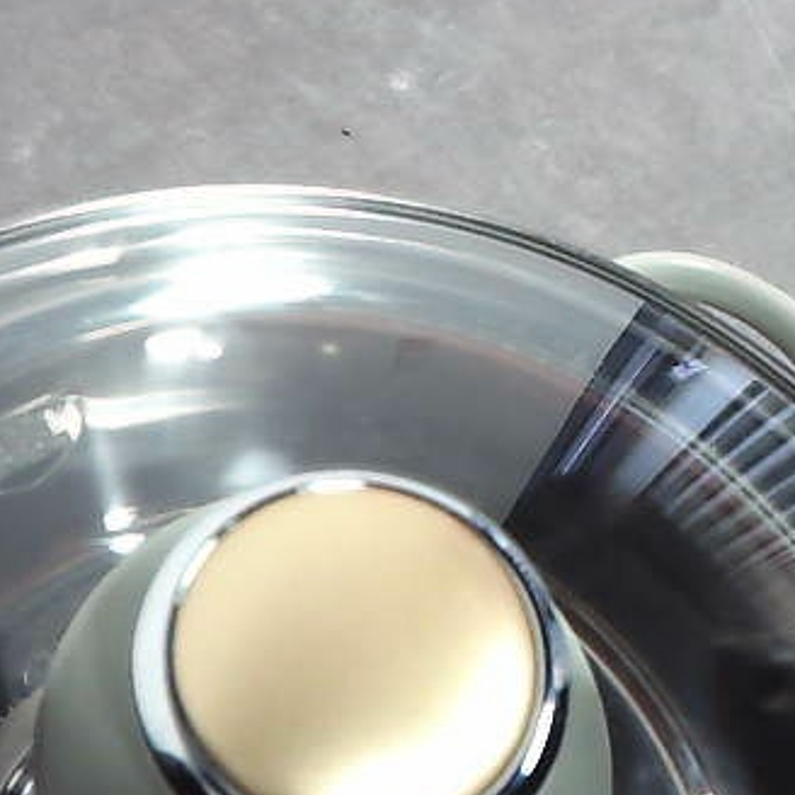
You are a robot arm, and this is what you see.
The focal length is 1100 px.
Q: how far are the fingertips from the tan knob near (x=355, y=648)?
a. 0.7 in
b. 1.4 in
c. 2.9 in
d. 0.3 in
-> a. 0.7 in
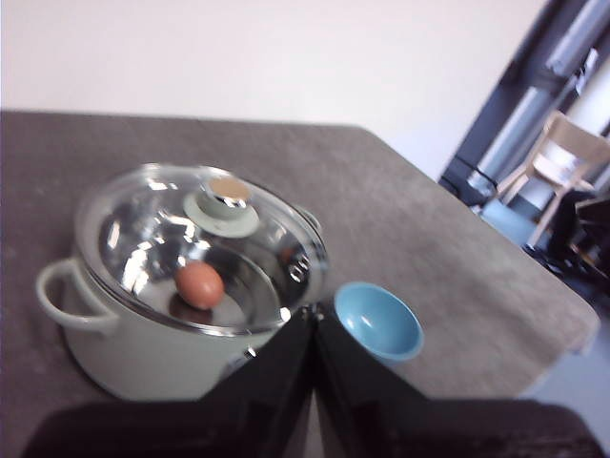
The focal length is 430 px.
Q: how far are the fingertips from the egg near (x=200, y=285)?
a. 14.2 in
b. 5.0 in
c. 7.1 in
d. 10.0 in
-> a. 14.2 in
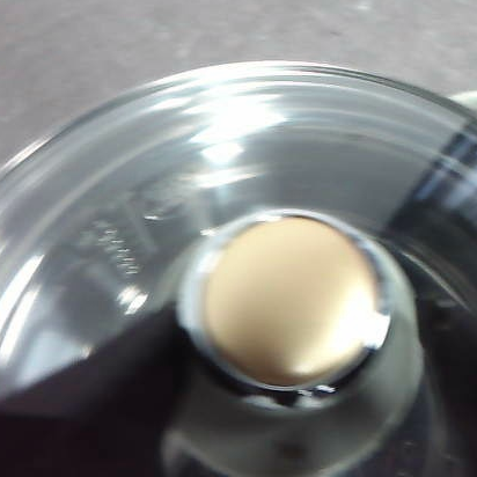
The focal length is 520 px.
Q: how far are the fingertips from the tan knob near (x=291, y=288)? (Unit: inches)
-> 0.5 in
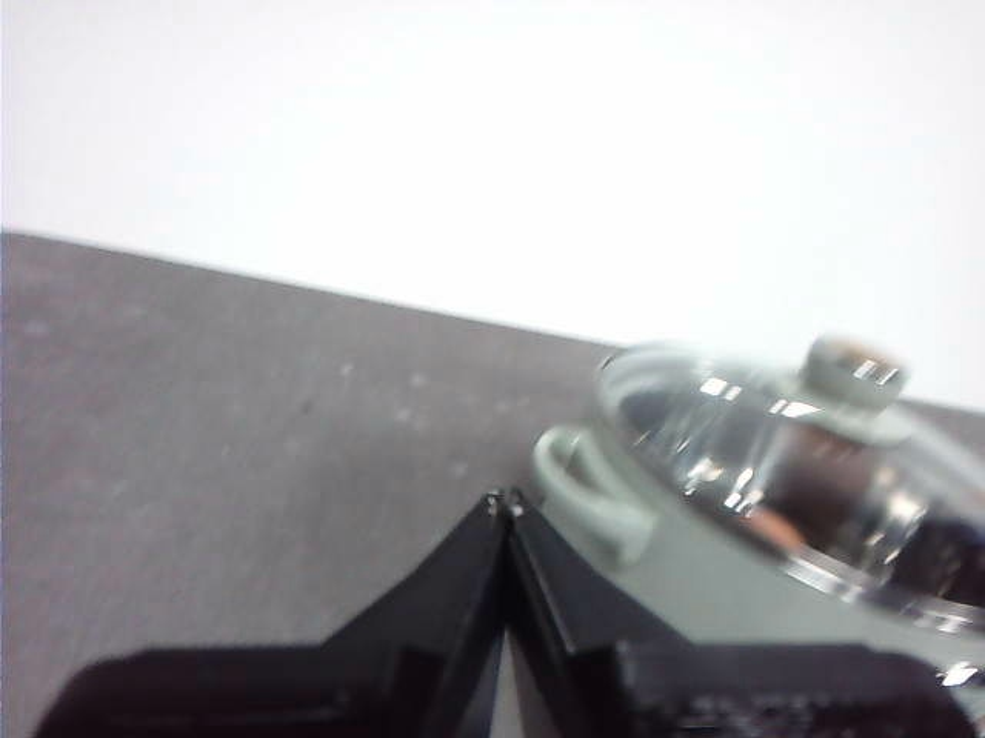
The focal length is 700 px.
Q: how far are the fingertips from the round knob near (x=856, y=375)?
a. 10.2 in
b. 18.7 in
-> a. 10.2 in
